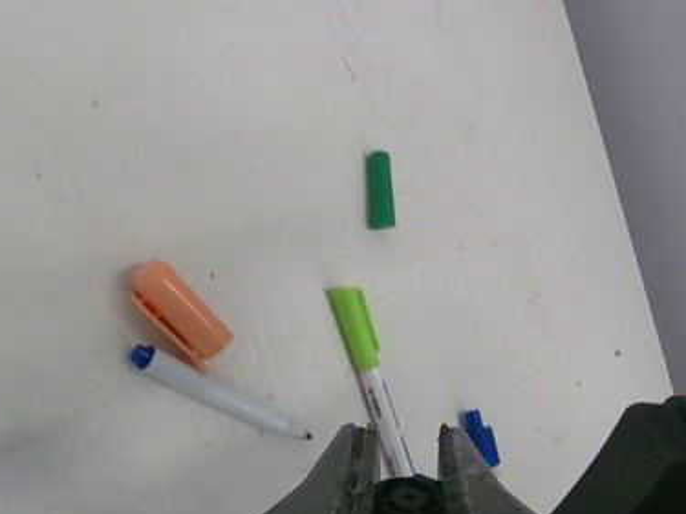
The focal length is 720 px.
Q1. In this photo, which edge of the green cap @ (346, 299) faces toward the orange cap @ (163, 295): left or right?
A1. Left

Q2. In standard image pixel coordinates, would the check x(the orange cap @ (163, 295)) < x(the green cap @ (346, 299)) pass?
A2. Yes

